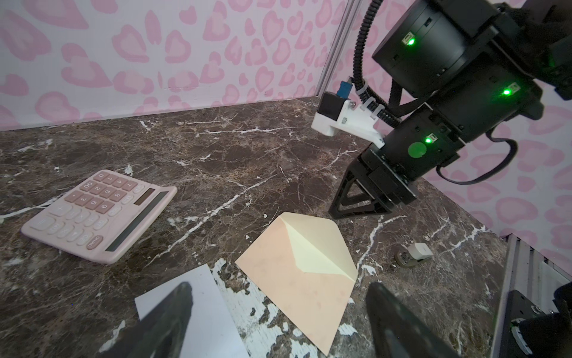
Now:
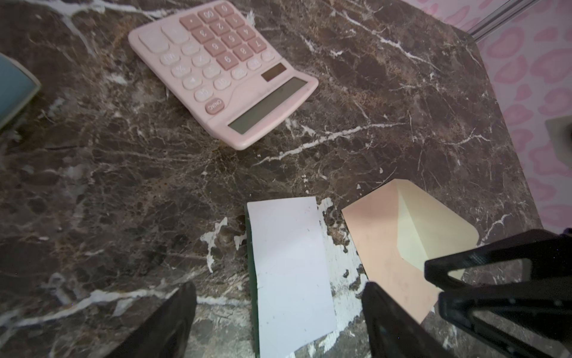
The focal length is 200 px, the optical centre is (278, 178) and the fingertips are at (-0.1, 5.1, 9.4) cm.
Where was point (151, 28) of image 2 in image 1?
[40, 215]
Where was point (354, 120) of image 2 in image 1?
[231, 192]
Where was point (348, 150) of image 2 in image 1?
[230, 215]
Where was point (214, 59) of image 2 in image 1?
[94, 211]
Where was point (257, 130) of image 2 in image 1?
[124, 242]
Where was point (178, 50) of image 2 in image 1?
[63, 219]
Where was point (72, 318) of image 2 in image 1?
out of view
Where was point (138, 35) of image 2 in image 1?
[29, 224]
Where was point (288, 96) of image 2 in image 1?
[153, 207]
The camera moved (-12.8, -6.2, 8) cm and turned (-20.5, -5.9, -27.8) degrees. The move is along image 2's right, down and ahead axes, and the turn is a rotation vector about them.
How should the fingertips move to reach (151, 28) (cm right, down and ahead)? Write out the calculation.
Match in image 1: (40, 215)
Lens distortion: small
Without the rotation = (40, 215) rotated by (20.5, 5.9, 27.8) degrees = (91, 36)
Parallax in x = 91 − 151 = -60 px
Pixels from centre = 91 − 278 = -187 px
Depth = (focal length × move right − pixels from centre × move ahead) / parallax = (200 × (-12.8) − (-187) × 8) / (-60) = (-2560 − (-1496)) / (-60) = -1064 / (-60) = 17.7 cm
Right of the camera ≈ -11.2 cm
Down from the camera ≈ -12.4 cm
Offset = (right, down, depth) − fingertips = (-11.2, -12.4, 17.7) − (-0.1, 5.1, 9.4) = (-11.1, -17.5, 8.3) cm
Between the fingers? no
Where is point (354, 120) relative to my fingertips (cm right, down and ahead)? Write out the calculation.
Match in image 1: (231, 192)
Lens distortion: small
Without the rotation = (231, 192) rotated by (20.5, 5.9, 27.8) degrees = (266, 102)
Parallax in x = 266 − 354 = -88 px
Pixels from centre = 266 − 278 = -12 px
Depth = (focal length × move right − pixels from centre × move ahead) / parallax = (200 × (-12.8) − (-12) × 8) / (-88) = (-2560 − (-96)) / (-88) = -2464 / (-88) = 28.0 cm
Right of the camera ≈ 10.6 cm
Down from the camera ≈ -7.6 cm
Offset = (right, down, depth) − fingertips = (10.6, -7.6, 28.0) − (-0.1, 5.1, 9.4) = (10.7, -12.7, 18.6) cm
Between the fingers? no
